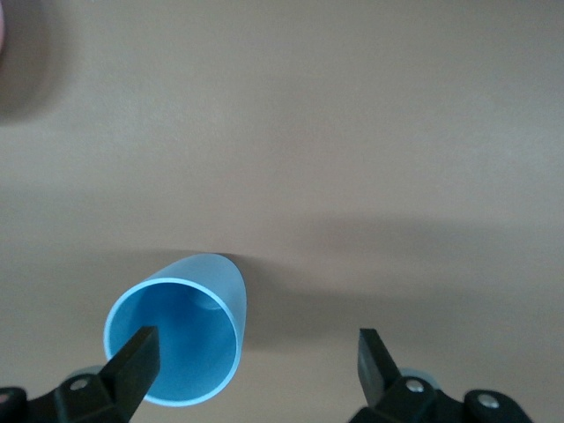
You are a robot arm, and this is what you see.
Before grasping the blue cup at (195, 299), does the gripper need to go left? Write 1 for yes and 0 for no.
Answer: 1
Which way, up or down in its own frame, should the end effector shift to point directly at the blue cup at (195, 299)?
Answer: Down.
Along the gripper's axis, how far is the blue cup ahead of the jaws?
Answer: 13.2 cm.
